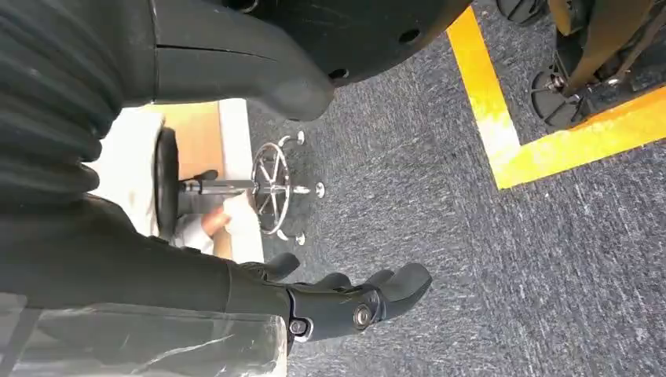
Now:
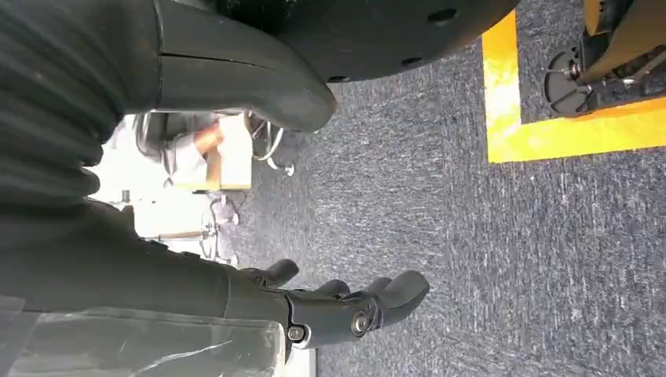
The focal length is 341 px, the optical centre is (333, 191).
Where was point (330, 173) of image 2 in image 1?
[341, 234]
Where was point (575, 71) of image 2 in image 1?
[558, 83]
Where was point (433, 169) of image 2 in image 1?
[444, 208]
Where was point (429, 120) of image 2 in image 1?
[429, 161]
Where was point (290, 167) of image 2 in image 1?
[301, 236]
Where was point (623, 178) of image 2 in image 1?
[641, 176]
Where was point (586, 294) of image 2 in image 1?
[645, 308]
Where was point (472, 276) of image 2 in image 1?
[512, 312]
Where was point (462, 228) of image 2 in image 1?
[489, 262]
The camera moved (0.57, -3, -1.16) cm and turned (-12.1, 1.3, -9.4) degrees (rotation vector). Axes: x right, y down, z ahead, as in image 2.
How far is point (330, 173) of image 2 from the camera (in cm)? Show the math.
Same point in image 1: (341, 234)
Lens distortion: small
With the camera's turn undone = (341, 234) rotated by (12.1, -1.3, 9.4) degrees = (332, 162)
Shift in y = 162 − 173 = -11 px
Pixels from centre = 162 − 191 = -29 px
Depth = (focal length × move down − pixels from centre × move ahead) / shift = (341 × (-3) − (-29) × (-1.16)) / (-11) = (-1023 − 33.64) / (-11) = -1056.64 / (-11) = 96.1 cm
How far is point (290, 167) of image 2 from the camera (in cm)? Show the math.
Same point in image 1: (301, 236)
Lens distortion: small
With the camera's turn undone = (301, 236) rotated by (12.1, -1.3, 9.4) degrees = (292, 158)
Shift in y = 158 − 167 = -9 px, too small to triangulate
Depth by eye ≈ 111.3 cm
